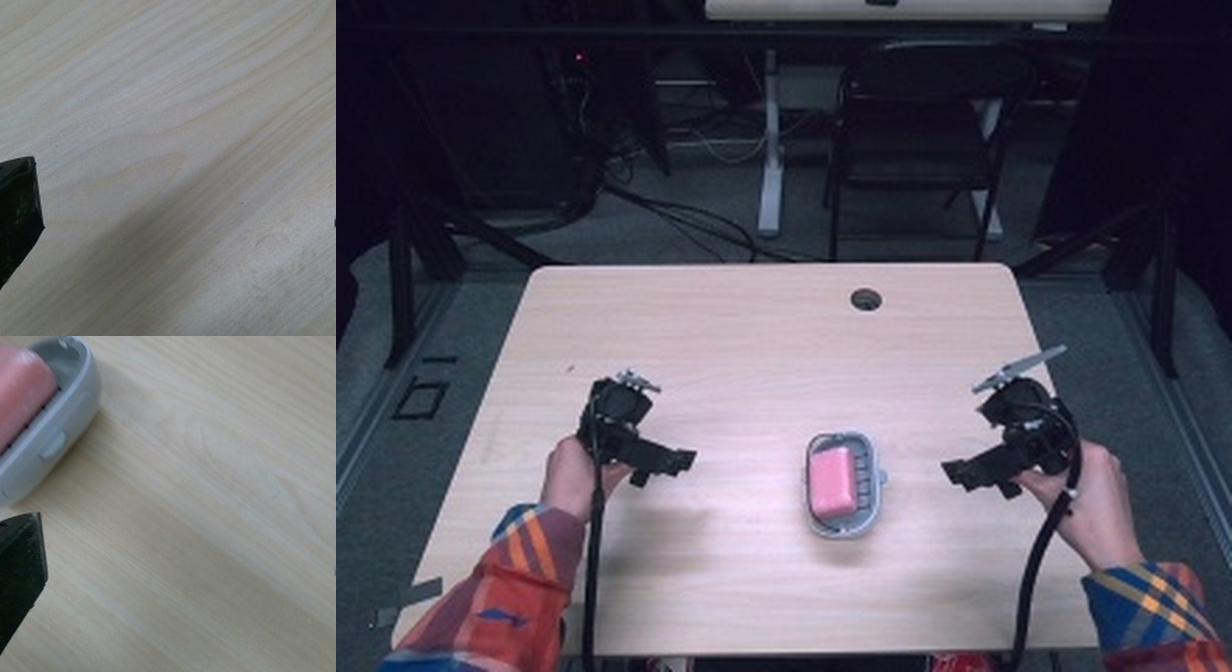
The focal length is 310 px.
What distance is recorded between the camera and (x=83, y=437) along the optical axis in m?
0.233

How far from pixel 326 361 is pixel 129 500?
0.194 meters

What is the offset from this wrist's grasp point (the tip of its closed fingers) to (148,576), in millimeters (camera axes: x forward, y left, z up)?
(102, 21, -44)

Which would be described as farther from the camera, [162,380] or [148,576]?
[162,380]

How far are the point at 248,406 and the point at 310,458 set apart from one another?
6.1 cm

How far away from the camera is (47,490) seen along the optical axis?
22.5 cm

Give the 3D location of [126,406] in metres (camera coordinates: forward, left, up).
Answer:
(0.237, 0.032, 0.076)

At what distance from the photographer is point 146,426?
0.769 ft

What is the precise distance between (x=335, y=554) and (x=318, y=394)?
125mm

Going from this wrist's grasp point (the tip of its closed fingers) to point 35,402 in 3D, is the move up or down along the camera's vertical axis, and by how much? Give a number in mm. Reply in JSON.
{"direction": "up", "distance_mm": 68}

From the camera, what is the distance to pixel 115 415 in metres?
0.236

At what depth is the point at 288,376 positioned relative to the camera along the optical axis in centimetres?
24.3

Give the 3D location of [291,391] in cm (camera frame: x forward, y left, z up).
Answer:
(24.1, -9.8, 8.9)

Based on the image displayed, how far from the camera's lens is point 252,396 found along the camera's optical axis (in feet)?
0.786

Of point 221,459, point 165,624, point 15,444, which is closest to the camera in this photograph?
point 15,444

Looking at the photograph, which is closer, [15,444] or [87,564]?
[15,444]

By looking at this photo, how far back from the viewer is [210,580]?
214mm

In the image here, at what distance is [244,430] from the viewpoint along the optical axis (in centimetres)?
23.4

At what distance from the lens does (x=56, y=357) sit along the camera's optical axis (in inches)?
8.26

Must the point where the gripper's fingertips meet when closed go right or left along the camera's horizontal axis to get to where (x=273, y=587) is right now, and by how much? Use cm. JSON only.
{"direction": "right", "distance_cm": 6.6}

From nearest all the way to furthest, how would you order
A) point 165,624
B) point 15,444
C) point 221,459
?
point 15,444 → point 165,624 → point 221,459

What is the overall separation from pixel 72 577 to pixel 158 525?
0.234ft

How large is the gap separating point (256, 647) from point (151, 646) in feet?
0.234

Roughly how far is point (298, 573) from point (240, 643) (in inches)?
2.51

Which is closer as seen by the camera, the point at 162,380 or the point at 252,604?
the point at 252,604

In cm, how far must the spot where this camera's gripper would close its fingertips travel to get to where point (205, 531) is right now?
11.0

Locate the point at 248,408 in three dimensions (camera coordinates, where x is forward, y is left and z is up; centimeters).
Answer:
(23.8, -6.3, 7.5)
